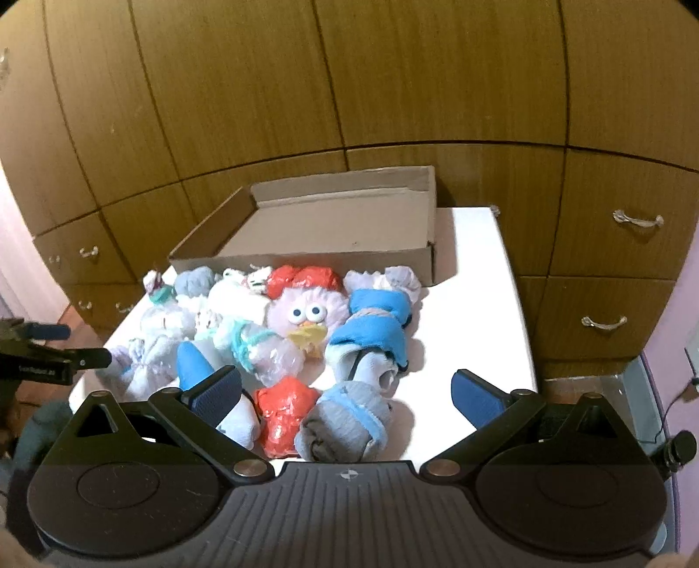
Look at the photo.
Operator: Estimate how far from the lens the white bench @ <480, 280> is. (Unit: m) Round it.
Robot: about 0.31 m
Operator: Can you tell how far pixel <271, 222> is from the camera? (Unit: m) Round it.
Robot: about 0.51 m
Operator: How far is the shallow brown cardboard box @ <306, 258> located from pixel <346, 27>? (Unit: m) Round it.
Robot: about 0.35 m
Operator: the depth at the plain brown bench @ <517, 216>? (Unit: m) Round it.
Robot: not found
